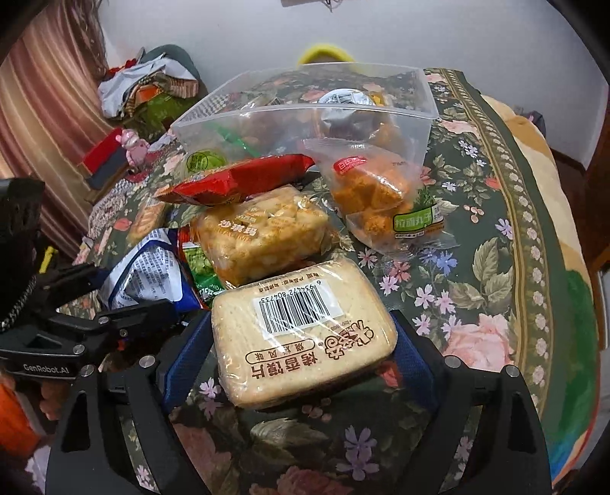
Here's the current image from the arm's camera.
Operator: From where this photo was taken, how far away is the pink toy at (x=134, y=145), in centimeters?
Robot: 78.2 cm
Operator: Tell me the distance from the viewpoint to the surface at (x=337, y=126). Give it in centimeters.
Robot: 15.6 cm
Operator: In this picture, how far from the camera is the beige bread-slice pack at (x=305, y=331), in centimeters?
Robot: 8.9 cm
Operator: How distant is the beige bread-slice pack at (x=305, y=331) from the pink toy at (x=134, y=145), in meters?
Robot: 1.134 m
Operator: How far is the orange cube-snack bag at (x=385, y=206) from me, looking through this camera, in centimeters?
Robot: 12.4 cm
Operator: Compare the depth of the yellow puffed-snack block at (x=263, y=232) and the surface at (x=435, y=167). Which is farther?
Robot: the surface at (x=435, y=167)
